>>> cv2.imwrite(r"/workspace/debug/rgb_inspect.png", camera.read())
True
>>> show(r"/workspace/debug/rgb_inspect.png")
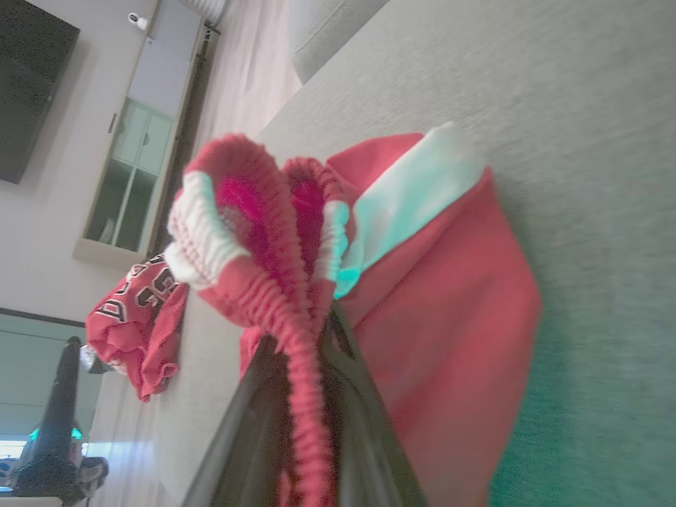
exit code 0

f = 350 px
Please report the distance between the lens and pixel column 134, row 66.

2.24 metres.

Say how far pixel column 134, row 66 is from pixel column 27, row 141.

0.83 metres.

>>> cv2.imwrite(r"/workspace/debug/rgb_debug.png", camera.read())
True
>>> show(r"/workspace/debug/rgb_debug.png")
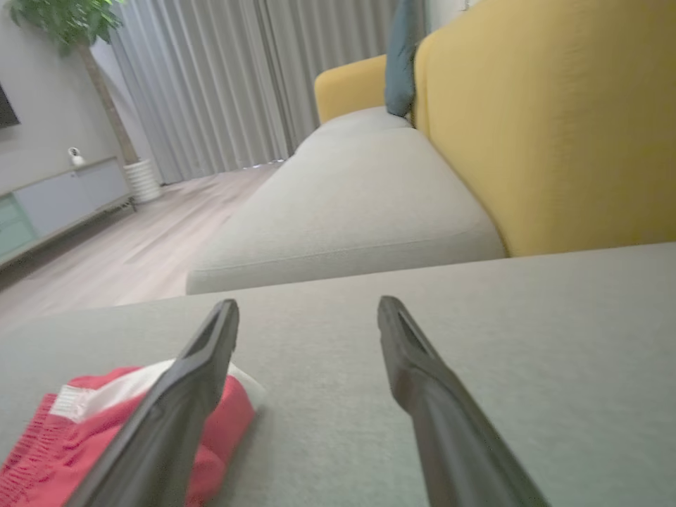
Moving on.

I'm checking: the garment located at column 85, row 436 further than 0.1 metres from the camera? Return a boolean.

True

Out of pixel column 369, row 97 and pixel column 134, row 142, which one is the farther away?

Pixel column 134, row 142.

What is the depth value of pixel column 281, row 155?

3.79 metres.

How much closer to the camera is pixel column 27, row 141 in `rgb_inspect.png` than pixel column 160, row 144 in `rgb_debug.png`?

1.90 metres.

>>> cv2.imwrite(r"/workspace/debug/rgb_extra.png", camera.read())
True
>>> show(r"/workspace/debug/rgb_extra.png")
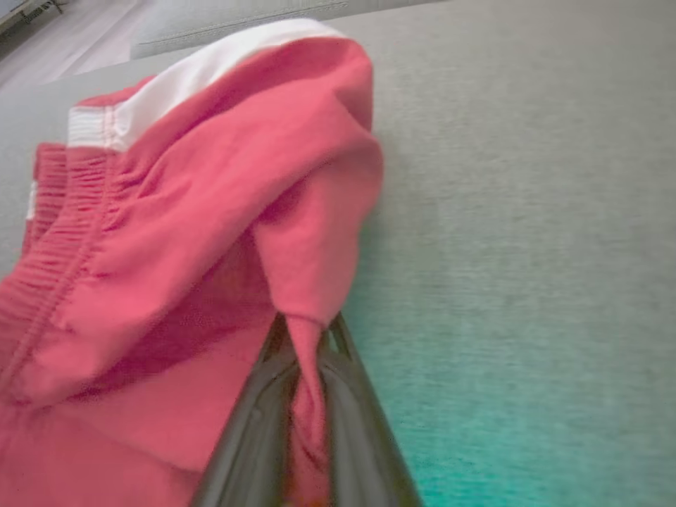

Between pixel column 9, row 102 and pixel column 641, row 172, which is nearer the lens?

Pixel column 641, row 172.

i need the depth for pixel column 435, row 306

0.12 metres.

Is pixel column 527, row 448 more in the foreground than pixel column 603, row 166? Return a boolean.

True

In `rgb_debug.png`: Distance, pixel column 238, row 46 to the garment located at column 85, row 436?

3.92 metres.

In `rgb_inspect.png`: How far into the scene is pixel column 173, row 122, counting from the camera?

2.35 metres.

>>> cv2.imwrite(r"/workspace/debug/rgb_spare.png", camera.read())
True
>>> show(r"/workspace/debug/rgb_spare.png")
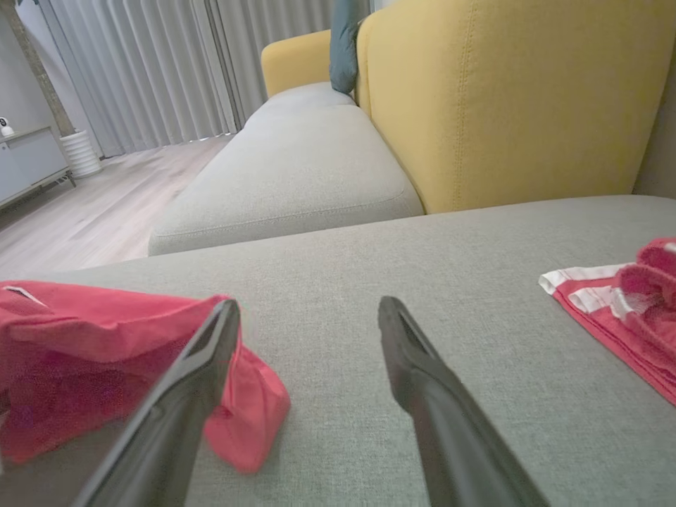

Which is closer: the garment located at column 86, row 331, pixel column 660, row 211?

The garment located at column 86, row 331.

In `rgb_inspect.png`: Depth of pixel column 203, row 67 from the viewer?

2.95 metres.

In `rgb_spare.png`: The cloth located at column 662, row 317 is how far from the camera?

0.24 metres.

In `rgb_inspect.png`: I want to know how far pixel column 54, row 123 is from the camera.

2.14 metres.

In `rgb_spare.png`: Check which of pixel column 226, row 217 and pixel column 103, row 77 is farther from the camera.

Pixel column 103, row 77.

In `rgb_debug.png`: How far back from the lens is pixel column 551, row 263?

0.35 metres.

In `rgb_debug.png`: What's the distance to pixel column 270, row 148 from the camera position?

3.77 metres.

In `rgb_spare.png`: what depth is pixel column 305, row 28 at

3.33 metres.

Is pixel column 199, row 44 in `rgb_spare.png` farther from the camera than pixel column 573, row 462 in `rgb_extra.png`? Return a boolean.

True

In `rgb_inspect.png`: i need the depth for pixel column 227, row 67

2.30 metres.

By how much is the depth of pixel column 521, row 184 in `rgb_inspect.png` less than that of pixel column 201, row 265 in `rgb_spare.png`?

0.29 metres.

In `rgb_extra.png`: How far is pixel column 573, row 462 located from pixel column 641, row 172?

0.12 metres.

